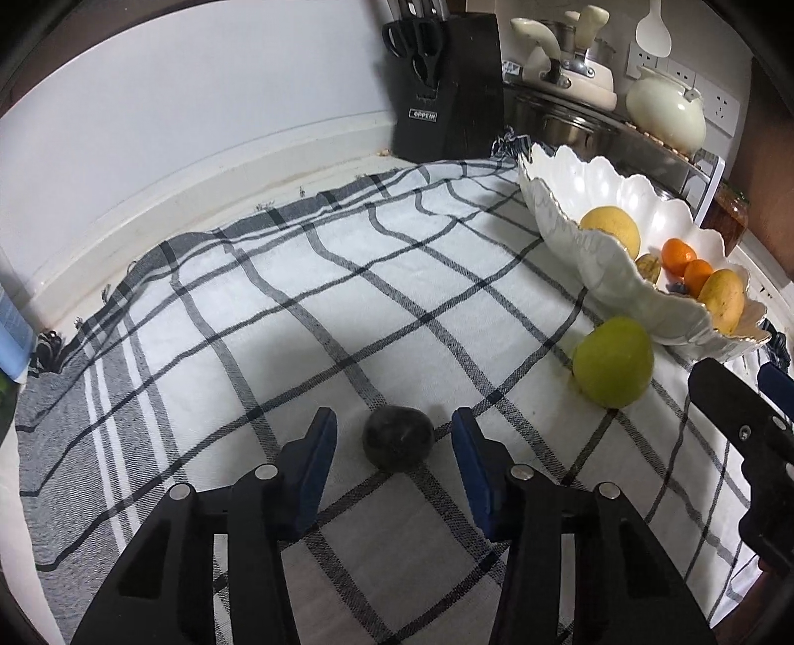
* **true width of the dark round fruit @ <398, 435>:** 28 mm
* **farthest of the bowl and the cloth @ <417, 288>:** the bowl
